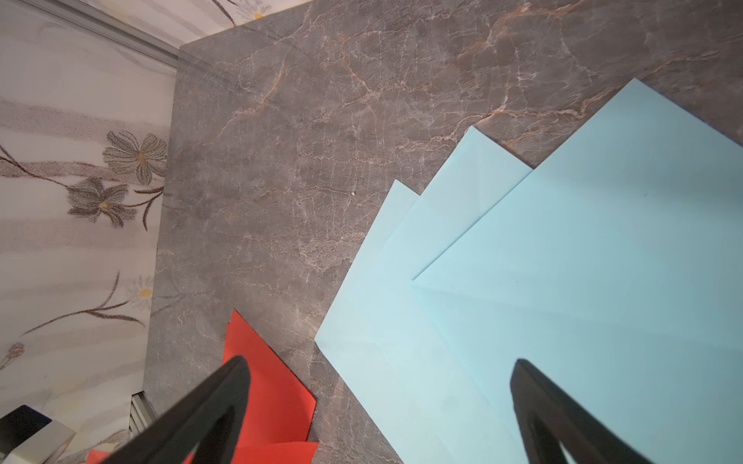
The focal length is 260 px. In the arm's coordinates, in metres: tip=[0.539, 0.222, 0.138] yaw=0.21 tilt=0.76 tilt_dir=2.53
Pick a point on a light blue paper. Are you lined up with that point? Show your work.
Light blue paper: at (481, 171)
Spot straight below the gripper: (468, 306)
Offset right in the image ≈ 0.012 m
Offset up in the image ≈ 0.096 m
Image right, in the arm's axes = (cos(yaw), sin(yaw)) = (cos(0.21), sin(0.21)) = (0.978, 0.208)
Image up, in the arm's axes = (-sin(yaw), cos(yaw)) = (-0.208, 0.978)
Move = offset right × image right + offset up × image up = 0.012 × (0.978, 0.208) + 0.096 × (-0.208, 0.978) = (-0.008, 0.096) m
New position = tip + move = (0.539, 0.222) + (-0.008, 0.096) = (0.531, 0.318) m
Length of the move = √((-0.008)² + 0.096²) = 0.096 m
Lined up (within 0.02 m)? 0.096 ≥ 0.02, so no
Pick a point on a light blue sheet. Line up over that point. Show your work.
Light blue sheet: at (589, 281)
Spot straight below the gripper: (468, 306)
Offset right in the image ≈ 0.073 m
Offset up in the image ≈ 0.023 m
Image right, in the arm's axes = (cos(yaw), sin(yaw)) = (cos(0.21), sin(0.21)) = (0.978, 0.208)
Image up, in the arm's axes = (-sin(yaw), cos(yaw)) = (-0.208, 0.978)
Move = offset right × image right + offset up × image up = 0.073 × (0.978, 0.208) + 0.023 × (-0.208, 0.978) = (0.067, 0.038) m
New position = tip + move = (0.539, 0.222) + (0.067, 0.038) = (0.606, 0.260) m
Length of the move = √(0.067² + 0.038²) = 0.077 m
Lined up to begin with (within 0.02 m)? 0.077 ≥ 0.02, so no
